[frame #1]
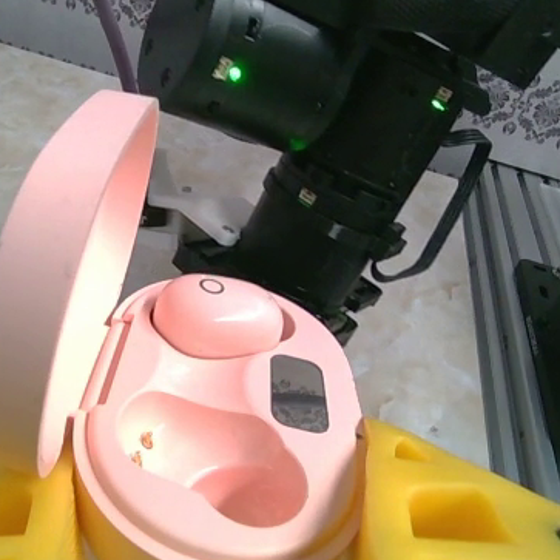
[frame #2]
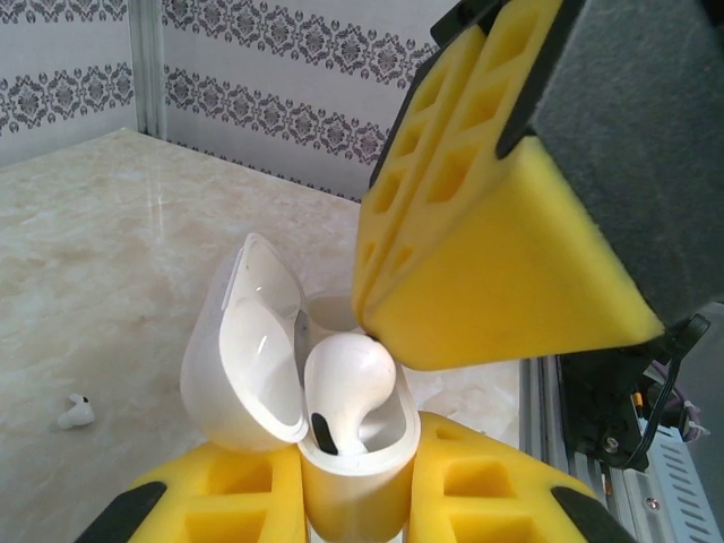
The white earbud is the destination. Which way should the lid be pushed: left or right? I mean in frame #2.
right
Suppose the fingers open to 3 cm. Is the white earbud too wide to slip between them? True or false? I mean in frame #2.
false
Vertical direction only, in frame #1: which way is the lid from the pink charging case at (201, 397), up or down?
up
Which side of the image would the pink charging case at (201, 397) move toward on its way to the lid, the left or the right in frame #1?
left
